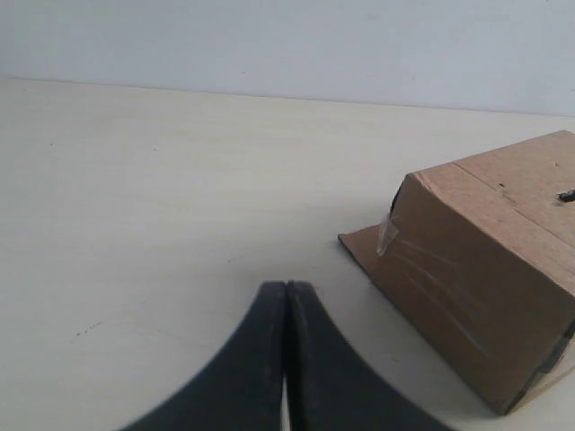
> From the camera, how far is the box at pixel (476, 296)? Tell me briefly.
From the viewpoint of this photo, the box at pixel (476, 296) is 0.277 m away.
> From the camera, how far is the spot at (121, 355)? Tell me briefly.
From the viewpoint of this photo, the spot at (121, 355) is 0.296 m away.
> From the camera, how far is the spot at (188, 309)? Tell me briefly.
From the viewpoint of this photo, the spot at (188, 309) is 0.330 m away.
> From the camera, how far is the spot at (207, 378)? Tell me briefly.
From the viewpoint of this photo, the spot at (207, 378) is 0.072 m away.
